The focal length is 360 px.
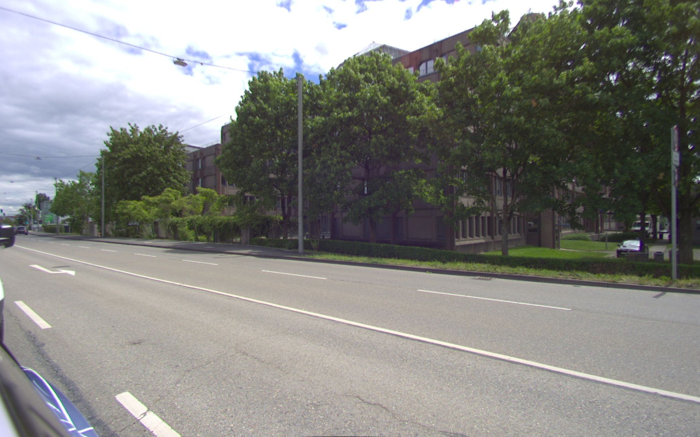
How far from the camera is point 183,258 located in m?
18.1

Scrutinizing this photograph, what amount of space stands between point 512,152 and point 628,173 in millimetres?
4097

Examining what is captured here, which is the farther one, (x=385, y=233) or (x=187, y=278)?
(x=385, y=233)

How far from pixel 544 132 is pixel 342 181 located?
924 cm

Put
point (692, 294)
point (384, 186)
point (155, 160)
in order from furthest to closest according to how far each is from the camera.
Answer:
1. point (155, 160)
2. point (384, 186)
3. point (692, 294)

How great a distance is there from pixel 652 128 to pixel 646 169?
199cm

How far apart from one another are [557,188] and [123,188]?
4808 centimetres

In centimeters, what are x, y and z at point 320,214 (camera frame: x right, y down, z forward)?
(-152, -15, 2301)

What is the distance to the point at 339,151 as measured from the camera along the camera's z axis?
19.4 m

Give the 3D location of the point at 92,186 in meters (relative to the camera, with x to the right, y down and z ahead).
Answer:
(-35.87, -4.24, 51.72)

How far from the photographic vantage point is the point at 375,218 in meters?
19.5

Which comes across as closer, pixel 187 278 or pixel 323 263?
pixel 187 278

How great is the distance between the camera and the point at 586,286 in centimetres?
883

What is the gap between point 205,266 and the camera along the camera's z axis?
46.8 ft

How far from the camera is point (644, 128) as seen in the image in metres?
14.2

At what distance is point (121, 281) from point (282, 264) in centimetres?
619

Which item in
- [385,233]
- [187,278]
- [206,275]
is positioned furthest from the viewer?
[385,233]

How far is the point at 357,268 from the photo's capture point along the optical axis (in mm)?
13369

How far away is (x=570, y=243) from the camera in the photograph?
4185cm

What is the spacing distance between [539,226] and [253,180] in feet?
98.1

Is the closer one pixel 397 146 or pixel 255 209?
pixel 397 146

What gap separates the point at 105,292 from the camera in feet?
27.4

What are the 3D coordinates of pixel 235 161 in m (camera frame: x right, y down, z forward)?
(-7.29, -3.60, 24.25)
